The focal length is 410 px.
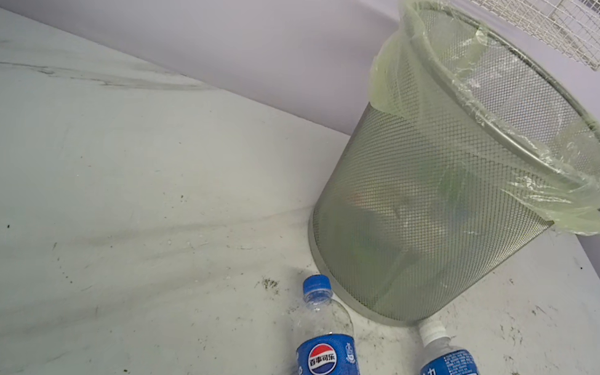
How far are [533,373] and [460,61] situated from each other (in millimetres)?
416

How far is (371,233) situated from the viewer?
43.8 cm

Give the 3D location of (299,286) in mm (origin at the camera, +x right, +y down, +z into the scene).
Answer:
(2, 107, 495)

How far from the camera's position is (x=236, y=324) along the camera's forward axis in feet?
1.44

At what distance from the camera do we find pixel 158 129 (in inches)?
22.33

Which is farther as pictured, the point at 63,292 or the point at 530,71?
the point at 530,71

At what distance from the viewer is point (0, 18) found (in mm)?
586

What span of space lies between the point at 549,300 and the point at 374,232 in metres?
0.44

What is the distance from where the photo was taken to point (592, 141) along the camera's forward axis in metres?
0.41

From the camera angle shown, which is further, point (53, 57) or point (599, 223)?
point (53, 57)

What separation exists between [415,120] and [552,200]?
0.13 metres

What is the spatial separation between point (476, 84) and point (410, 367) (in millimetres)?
342

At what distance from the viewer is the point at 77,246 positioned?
1.422 feet

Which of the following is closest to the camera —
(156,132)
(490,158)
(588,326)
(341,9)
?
(490,158)

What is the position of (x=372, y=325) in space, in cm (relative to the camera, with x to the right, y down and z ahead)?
(8.9, 15.5, 49.7)

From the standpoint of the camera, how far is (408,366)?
1.574 ft

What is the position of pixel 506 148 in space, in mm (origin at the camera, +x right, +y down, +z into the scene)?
(159, -28, 298)

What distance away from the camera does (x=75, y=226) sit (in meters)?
0.45

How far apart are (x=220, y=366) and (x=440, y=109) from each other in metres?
0.29

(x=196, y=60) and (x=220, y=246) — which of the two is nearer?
(x=220, y=246)

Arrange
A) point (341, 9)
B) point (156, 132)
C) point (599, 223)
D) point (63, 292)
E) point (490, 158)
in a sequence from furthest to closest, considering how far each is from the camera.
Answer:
point (341, 9)
point (156, 132)
point (63, 292)
point (599, 223)
point (490, 158)

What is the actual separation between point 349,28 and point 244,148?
0.763 feet

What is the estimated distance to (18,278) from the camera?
39.8cm
